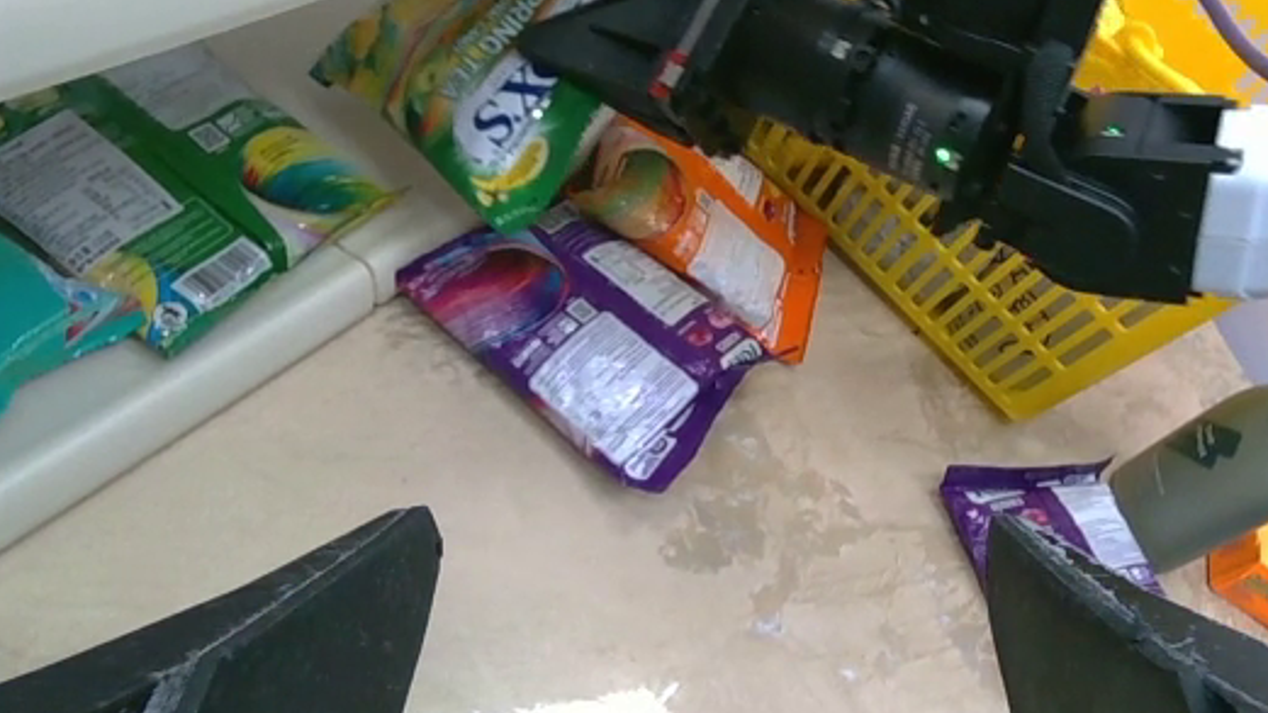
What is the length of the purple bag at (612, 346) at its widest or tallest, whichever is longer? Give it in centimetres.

It measures roughly 15.8 centimetres.

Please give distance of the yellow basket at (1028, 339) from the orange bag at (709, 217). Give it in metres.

The distance is about 0.207 metres.

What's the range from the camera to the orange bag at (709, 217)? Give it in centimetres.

54.8 centimetres or so.

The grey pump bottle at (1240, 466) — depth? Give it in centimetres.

That's 55.3 centimetres.

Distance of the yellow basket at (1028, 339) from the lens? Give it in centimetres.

About 57.8 centimetres.

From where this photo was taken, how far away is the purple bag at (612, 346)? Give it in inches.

Maybe 18.3 inches.

